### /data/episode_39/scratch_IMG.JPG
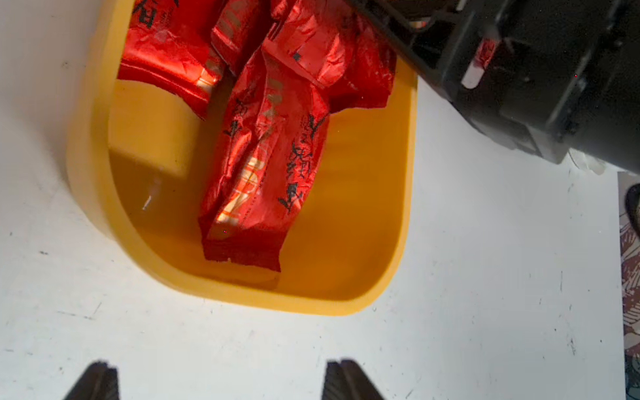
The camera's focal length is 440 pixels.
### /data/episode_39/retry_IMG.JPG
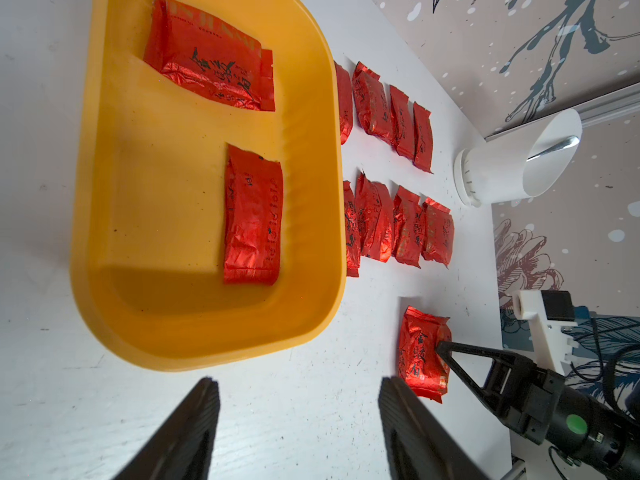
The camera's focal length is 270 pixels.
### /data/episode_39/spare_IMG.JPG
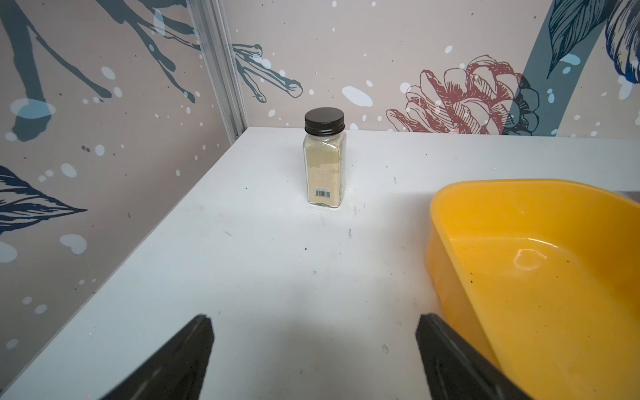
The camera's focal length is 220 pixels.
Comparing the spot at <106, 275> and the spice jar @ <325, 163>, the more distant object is the spot at <106, 275>.
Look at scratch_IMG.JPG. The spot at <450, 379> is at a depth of 0.386 m.
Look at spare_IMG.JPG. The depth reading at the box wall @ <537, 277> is 0.195 m.
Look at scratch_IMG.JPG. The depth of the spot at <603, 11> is 0.138 m.
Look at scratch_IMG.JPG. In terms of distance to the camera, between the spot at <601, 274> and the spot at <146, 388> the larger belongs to the spot at <601, 274>.
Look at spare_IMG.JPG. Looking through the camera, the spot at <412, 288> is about 0.199 m away.
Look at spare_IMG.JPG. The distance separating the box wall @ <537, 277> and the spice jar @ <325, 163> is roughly 0.214 m.
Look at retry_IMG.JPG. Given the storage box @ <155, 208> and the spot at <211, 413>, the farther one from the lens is the storage box @ <155, 208>.
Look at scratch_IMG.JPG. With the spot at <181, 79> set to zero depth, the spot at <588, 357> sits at 0.435 m.
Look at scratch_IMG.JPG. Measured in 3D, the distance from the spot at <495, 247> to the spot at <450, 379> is 0.129 m.
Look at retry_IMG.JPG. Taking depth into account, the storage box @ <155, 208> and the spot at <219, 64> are 0.115 m apart.
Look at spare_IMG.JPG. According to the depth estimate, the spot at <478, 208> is 0.205 m from the camera.
